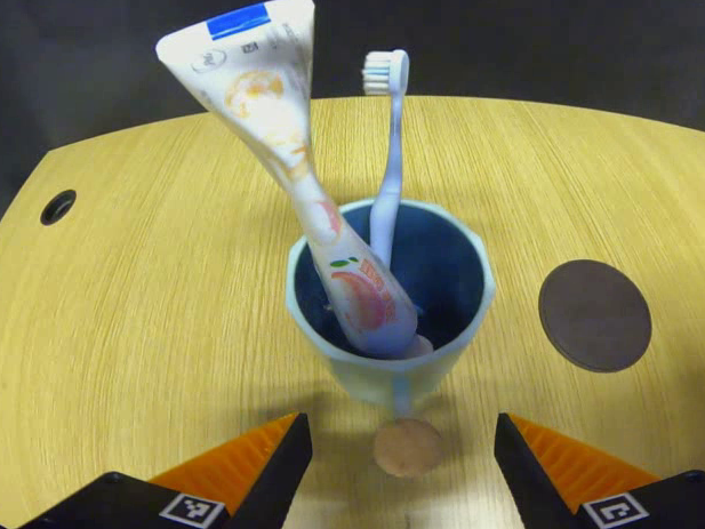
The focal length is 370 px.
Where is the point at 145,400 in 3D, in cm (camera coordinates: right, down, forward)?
(-15.4, 11.0, 21.9)

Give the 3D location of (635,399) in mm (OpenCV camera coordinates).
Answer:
(194, 110, 182)

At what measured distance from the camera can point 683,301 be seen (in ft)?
0.711

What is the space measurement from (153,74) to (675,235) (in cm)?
59.7

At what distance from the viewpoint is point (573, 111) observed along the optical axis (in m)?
0.361

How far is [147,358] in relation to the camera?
0.778 feet

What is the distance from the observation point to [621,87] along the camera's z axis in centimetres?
31.2

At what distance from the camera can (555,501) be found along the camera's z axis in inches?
2.84

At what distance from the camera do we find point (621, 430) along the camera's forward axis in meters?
0.173

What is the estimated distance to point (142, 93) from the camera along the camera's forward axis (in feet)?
1.136

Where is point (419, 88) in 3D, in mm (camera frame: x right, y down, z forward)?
(71, -228, 367)

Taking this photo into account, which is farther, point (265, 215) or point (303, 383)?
point (265, 215)

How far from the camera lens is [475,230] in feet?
0.898

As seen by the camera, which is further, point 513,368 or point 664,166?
point 664,166

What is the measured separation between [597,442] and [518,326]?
11.1cm

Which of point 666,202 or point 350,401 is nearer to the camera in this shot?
point 350,401

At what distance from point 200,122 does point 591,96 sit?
0.488m

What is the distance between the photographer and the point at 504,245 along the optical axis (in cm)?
26.4

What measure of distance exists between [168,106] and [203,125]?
62mm

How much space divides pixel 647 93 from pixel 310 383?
21.10 inches

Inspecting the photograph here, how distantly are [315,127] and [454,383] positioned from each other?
314 mm
